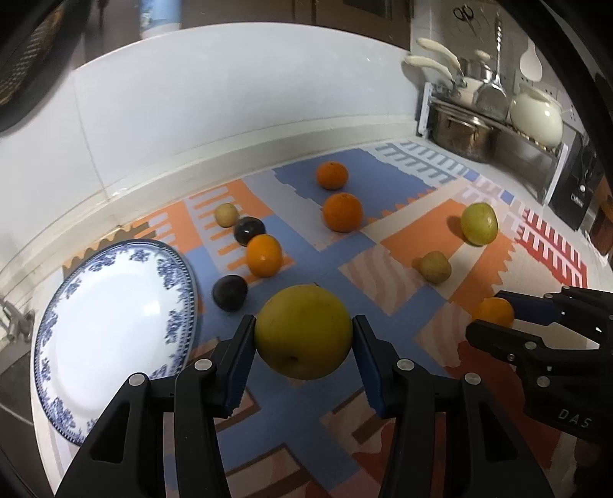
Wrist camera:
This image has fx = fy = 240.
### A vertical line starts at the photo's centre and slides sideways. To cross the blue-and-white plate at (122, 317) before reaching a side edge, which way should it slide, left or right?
left

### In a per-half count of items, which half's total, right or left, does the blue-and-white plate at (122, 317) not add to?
right

